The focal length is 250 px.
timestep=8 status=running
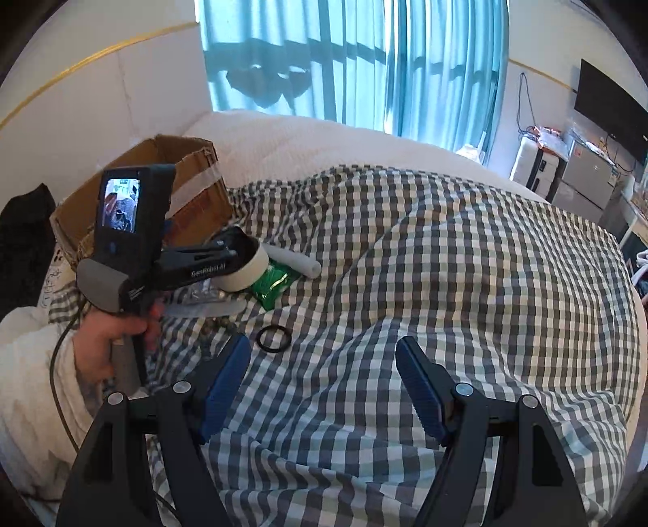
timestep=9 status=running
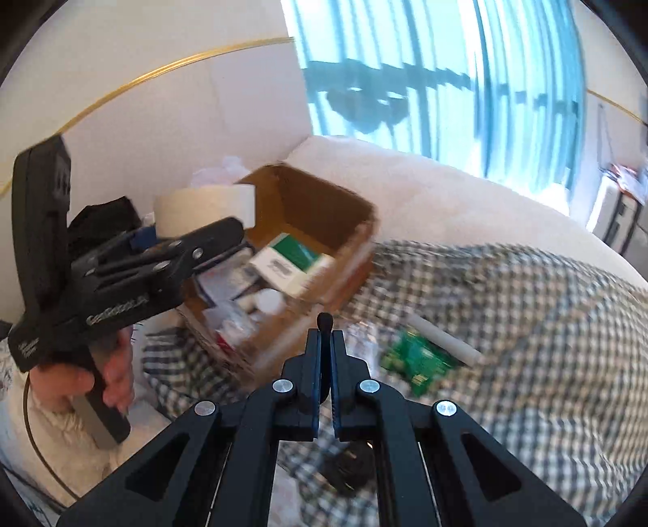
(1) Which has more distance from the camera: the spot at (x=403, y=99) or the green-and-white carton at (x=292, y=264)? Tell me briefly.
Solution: The spot at (x=403, y=99) is further away.
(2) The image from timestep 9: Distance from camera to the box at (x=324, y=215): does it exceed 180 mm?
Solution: yes
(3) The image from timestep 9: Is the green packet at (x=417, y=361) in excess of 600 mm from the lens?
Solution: no
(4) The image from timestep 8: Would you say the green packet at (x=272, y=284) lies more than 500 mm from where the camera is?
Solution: no
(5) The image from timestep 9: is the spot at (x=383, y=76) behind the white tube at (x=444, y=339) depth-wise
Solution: yes
